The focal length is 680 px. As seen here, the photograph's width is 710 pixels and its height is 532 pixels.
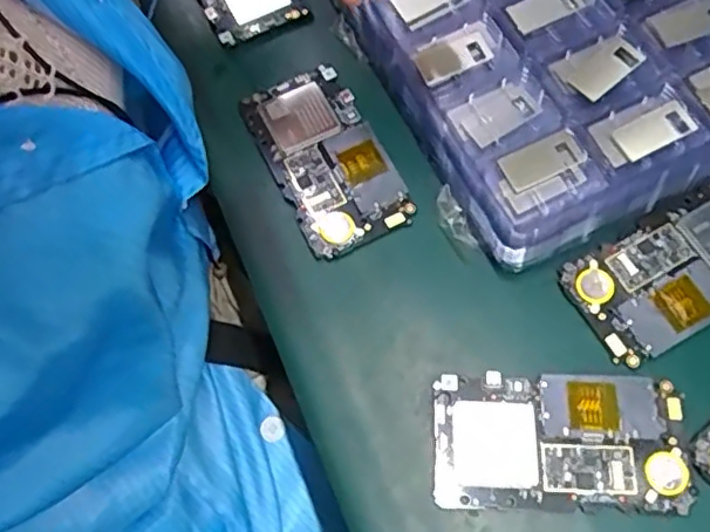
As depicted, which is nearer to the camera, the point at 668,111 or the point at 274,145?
the point at 668,111

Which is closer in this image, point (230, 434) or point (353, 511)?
point (353, 511)

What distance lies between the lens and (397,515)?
337 millimetres

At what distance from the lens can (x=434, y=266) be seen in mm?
390

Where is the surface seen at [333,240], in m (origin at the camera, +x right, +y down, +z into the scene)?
(-0.013, -0.015, 0.399)

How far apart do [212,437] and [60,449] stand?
15.6cm

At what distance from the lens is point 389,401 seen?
36.0 cm

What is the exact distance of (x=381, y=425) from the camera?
1.165ft

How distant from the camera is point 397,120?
1.425ft

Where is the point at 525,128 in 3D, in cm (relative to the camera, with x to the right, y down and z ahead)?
(9.7, -7.9, 38.8)

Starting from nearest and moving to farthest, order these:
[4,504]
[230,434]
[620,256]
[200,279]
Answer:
[4,504] → [620,256] → [200,279] → [230,434]

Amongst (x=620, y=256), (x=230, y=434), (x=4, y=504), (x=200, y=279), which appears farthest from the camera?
(x=230, y=434)

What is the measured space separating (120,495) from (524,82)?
0.33m

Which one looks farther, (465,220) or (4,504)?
(465,220)

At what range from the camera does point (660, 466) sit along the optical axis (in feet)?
1.10

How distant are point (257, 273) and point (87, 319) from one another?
0.483 ft

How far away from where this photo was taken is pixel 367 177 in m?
0.41

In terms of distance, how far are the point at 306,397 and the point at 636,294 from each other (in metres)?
0.19

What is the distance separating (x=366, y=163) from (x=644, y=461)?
22.3 centimetres

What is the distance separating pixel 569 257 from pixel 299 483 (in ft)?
0.88

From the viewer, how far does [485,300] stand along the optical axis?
37.9cm

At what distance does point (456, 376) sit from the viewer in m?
0.36

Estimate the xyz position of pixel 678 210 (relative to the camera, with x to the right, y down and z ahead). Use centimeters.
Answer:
(18.3, -3.2, 38.6)
